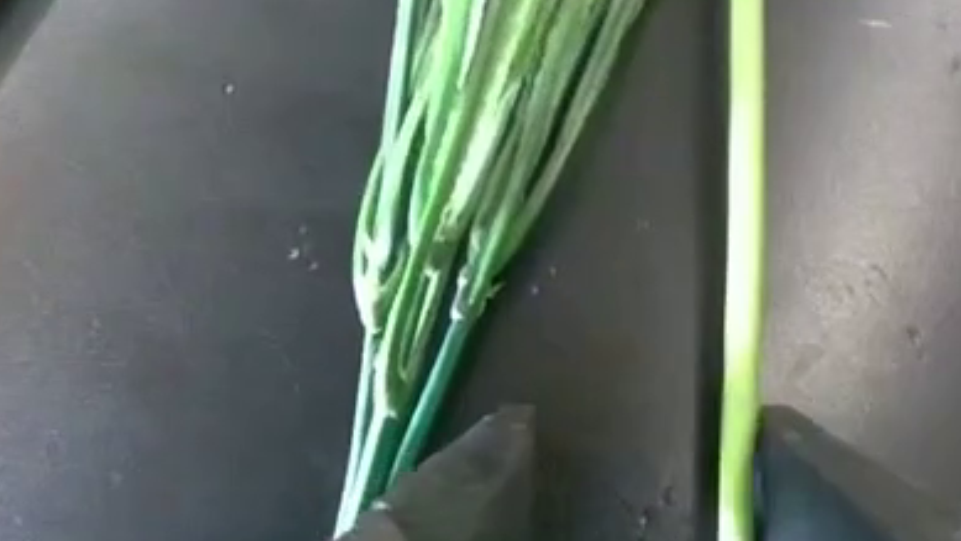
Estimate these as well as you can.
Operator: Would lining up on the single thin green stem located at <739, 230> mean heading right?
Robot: yes
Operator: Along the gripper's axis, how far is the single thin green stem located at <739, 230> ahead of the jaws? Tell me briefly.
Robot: Estimated 9 mm.
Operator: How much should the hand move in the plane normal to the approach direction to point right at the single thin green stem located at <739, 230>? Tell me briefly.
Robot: The gripper should go 11 mm right and 29 mm up.
